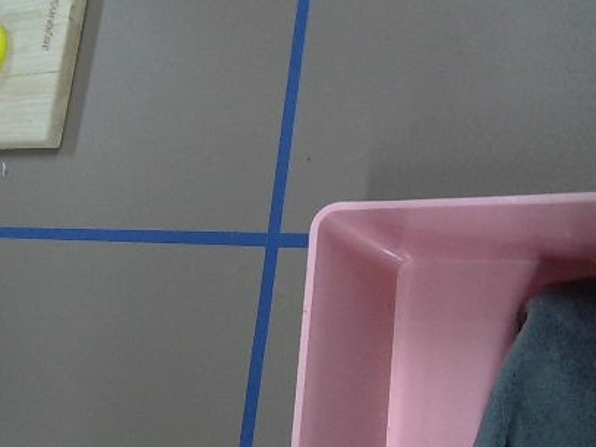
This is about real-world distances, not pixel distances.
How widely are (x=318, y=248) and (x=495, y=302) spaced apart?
0.120 meters

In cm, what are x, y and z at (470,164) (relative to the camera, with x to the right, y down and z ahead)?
(10.4, -3.5, 41.9)

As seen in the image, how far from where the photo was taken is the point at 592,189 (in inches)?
15.12

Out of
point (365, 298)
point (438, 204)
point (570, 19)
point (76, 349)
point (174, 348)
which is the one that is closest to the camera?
point (438, 204)

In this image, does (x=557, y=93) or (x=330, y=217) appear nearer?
(x=330, y=217)

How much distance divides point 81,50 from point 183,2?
0.113 meters

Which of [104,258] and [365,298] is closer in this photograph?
[365,298]

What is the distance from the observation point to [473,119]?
1.393 ft

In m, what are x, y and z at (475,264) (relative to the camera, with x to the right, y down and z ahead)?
(0.104, 0.024, 0.401)

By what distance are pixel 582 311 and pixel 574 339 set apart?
17 mm

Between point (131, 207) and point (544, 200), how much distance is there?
0.342 metres

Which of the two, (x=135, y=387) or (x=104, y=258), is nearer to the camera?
(x=135, y=387)

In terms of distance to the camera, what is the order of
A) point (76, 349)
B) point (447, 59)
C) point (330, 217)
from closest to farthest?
point (330, 217)
point (447, 59)
point (76, 349)

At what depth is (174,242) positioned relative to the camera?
20.16 inches

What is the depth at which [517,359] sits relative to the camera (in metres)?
0.320

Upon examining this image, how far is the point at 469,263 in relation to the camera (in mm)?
403

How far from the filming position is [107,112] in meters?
0.574

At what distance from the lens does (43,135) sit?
58.5cm

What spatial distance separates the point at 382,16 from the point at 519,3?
88mm

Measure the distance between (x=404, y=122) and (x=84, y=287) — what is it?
0.289 metres

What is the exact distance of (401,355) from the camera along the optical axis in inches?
16.07

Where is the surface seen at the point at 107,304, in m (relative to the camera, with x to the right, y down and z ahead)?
(-0.152, 0.064, 0.530)

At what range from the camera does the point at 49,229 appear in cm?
58.0
